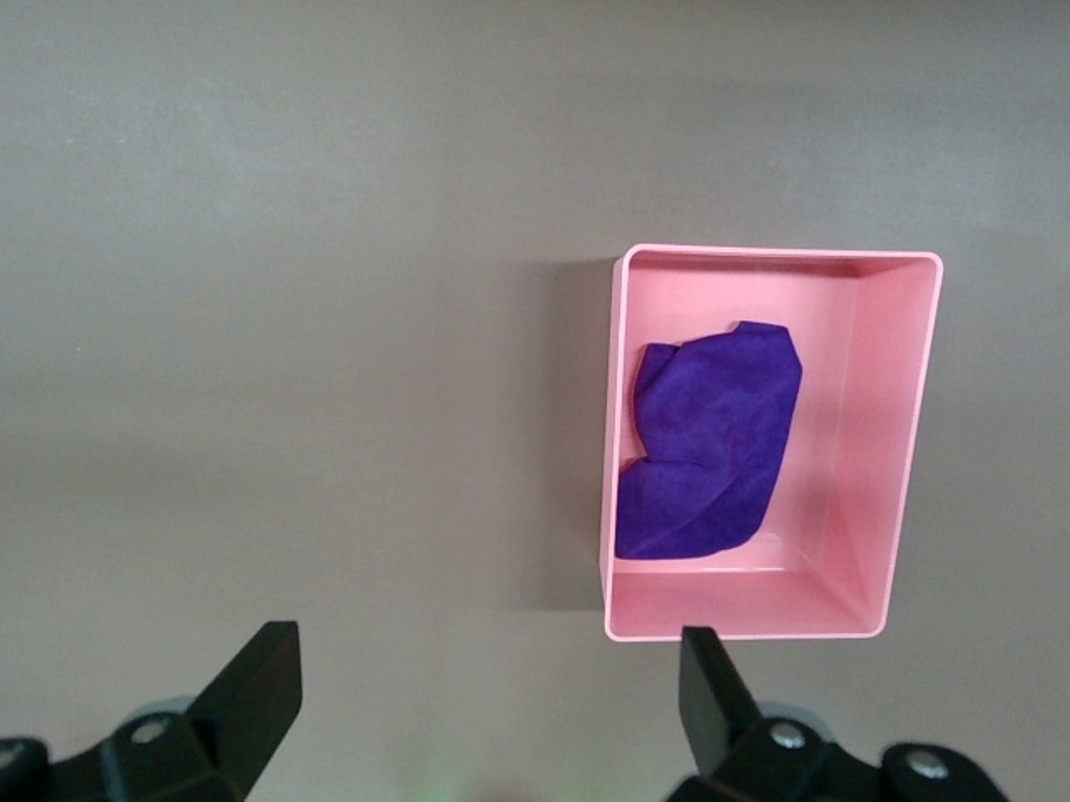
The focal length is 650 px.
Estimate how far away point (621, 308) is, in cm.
47.7
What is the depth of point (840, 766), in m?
0.102
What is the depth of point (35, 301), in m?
0.546
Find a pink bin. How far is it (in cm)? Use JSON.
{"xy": [811, 577], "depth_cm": 62.9}
